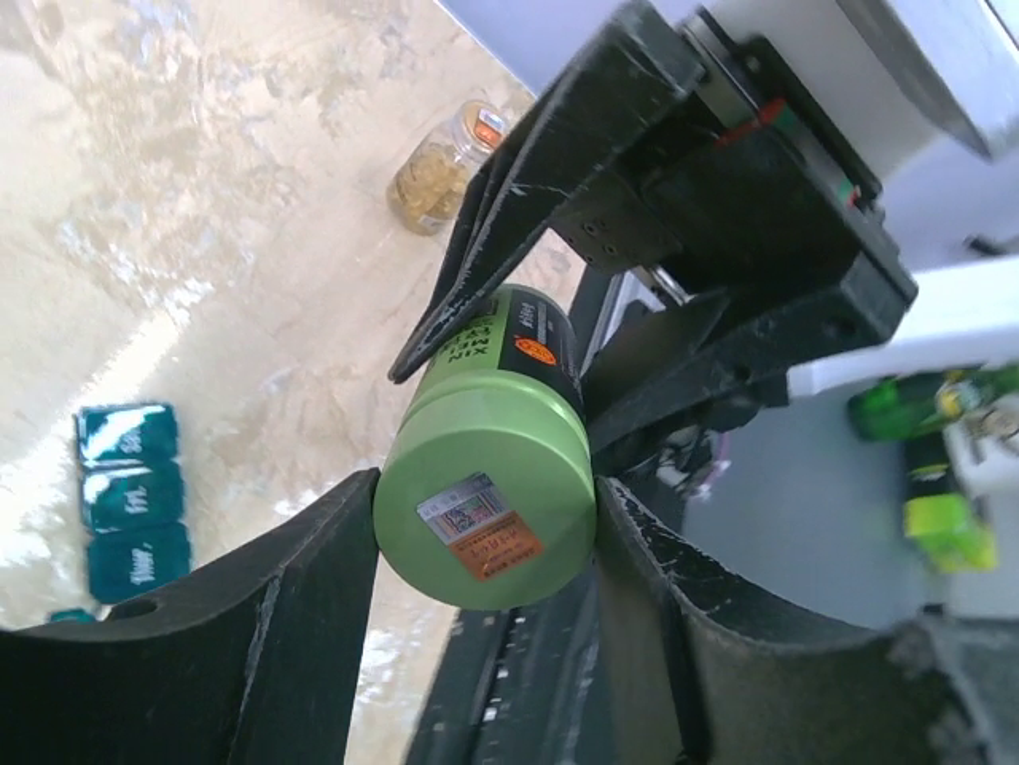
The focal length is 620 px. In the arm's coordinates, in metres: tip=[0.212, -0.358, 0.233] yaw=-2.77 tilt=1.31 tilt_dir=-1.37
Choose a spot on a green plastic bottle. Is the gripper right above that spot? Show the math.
Green plastic bottle: pixel (483, 509)
Going straight down, the gripper lands at: (485, 490)
Error right in the image ≈ -0.007 m
Error up in the image ≈ -0.008 m
Image right, in the arm's axes = (cos(yaw), sin(yaw)) = (cos(-2.77), sin(-2.77)) = (-0.932, -0.363)
Image up, in the arm's axes = (-sin(yaw), cos(yaw)) = (0.363, -0.932)
Move = error right · image right + error up · image up = -0.007 · (-0.932, -0.363) + (-0.008) · (0.363, -0.932) = (0.004, 0.010) m
Target = tip + move = (0.212, -0.358) + (0.004, 0.010) = (0.216, -0.348) m
Distance to move = √(0.004² + 0.010²) = 0.011 m
Lined up (within 0.02 m)? 0.011 < 0.02, so yes
